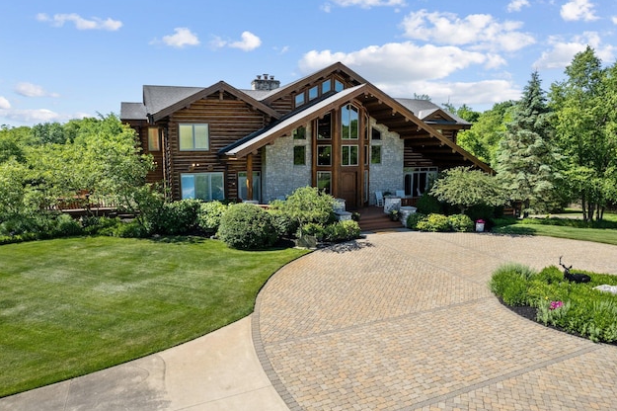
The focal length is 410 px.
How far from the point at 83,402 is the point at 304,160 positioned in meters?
18.1

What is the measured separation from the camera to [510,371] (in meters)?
8.02

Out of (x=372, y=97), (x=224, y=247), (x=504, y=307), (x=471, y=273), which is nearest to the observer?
(x=504, y=307)

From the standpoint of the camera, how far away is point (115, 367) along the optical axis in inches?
325

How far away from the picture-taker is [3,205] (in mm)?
18228

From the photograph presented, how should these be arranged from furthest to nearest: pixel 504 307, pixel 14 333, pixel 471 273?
pixel 471 273 → pixel 504 307 → pixel 14 333

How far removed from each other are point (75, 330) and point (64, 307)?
5.18 ft

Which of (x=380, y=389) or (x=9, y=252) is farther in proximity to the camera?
(x=9, y=252)

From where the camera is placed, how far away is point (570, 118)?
25.5m

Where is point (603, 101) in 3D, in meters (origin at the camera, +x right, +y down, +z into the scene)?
(19.08, -6.73, 26.34)

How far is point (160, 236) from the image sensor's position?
19.0 m

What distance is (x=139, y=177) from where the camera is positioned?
19254 mm

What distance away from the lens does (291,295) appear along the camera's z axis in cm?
1207

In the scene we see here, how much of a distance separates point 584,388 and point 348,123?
18626mm

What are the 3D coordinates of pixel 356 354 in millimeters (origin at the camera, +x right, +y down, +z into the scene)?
(1037, 3186, 8679)

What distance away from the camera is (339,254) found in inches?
653

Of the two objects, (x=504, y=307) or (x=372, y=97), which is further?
(x=372, y=97)

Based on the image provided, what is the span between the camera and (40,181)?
792 inches

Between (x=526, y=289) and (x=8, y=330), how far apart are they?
43.9 ft

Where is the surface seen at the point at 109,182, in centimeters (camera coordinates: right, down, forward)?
(-899, -105, 1822)

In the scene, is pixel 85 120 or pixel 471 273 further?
pixel 85 120

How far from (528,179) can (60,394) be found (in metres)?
27.9

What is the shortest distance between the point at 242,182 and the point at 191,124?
434 centimetres
